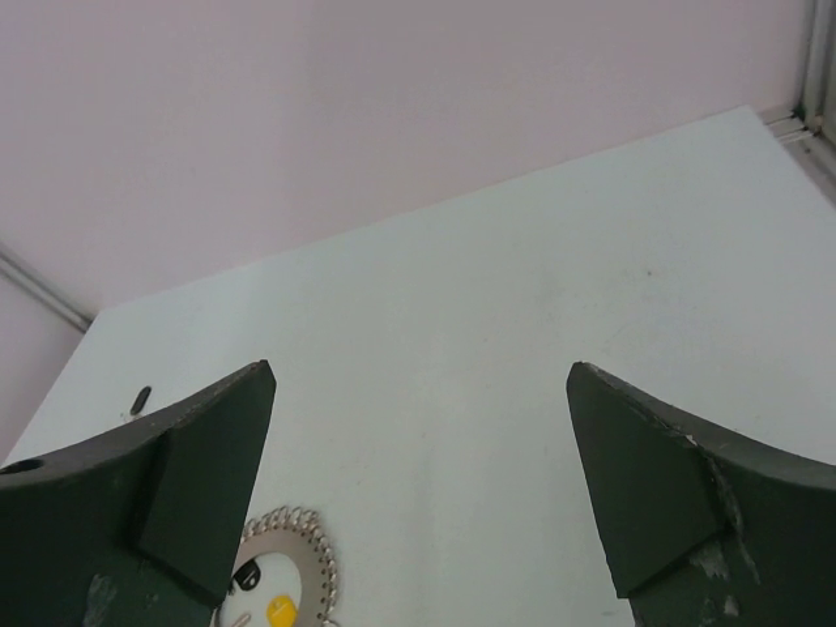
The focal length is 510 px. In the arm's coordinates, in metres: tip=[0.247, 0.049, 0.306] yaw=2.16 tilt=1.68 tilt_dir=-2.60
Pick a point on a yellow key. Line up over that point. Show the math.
Yellow key: pixel (280, 606)
Where the gripper would land: below the image
Gap right in the image ≈ -0.263 m
Gap up in the image ≈ 0.044 m
Image right, in the arm's axes = (cos(yaw), sin(yaw)) = (cos(2.16), sin(2.16)) = (-0.556, 0.831)
Image up, in the arm's axes = (-sin(yaw), cos(yaw)) = (-0.831, -0.556)
Move = gap right * image right + gap up * image up = -0.263 * (-0.556, 0.831) + 0.044 * (-0.831, -0.556) = (0.110, -0.243) m
New position = tip + move = (0.247, 0.049) + (0.110, -0.243) = (0.357, -0.194) m
Distance to move = sqrt(0.110^2 + (-0.243)^2) = 0.267 m
Lined up already (within 0.02 m)? 0.267 >= 0.02, so no
